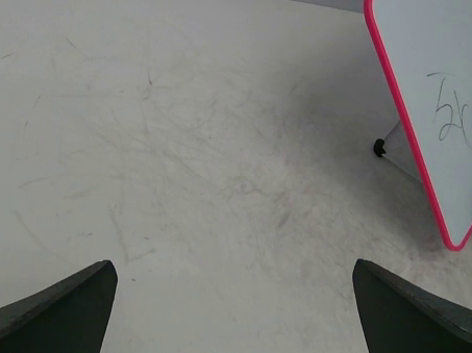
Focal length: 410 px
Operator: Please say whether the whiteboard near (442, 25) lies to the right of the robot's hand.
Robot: Yes
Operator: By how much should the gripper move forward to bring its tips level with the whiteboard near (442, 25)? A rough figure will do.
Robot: 35 centimeters
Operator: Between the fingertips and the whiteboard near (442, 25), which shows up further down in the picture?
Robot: The fingertips
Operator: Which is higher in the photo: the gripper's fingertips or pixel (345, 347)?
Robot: The gripper's fingertips
